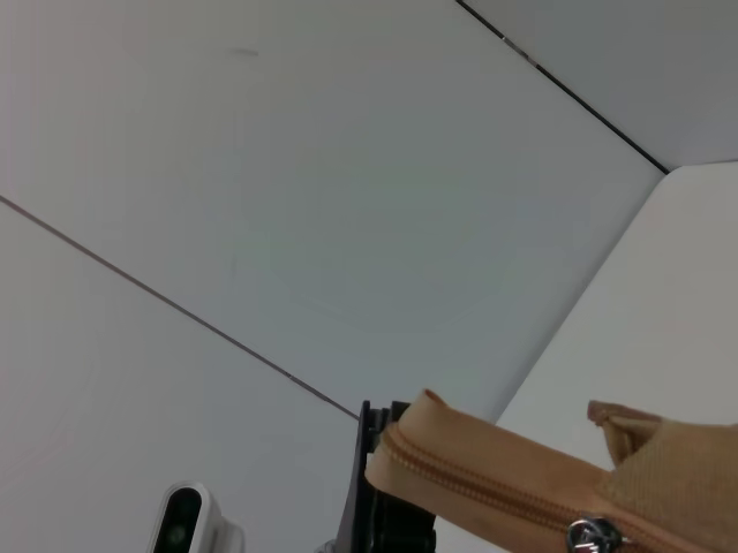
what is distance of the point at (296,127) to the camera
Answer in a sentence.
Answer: The camera is separated from the point at (296,127) by 661 mm.
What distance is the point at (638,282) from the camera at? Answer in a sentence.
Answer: The point at (638,282) has a depth from the camera of 664 mm.
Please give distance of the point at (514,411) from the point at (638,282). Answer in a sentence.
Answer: The distance separating the point at (514,411) and the point at (638,282) is roughly 178 mm.
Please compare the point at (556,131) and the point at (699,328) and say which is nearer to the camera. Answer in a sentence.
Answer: Of the point at (556,131) and the point at (699,328), the camera is closer to the point at (699,328).
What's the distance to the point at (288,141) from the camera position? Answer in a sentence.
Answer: The point at (288,141) lies at roughly 661 mm from the camera.
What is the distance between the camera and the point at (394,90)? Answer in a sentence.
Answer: From the viewpoint of this photo, the point at (394,90) is 676 mm away.
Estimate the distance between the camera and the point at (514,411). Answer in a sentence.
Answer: The distance from the camera to the point at (514,411) is 719 mm.
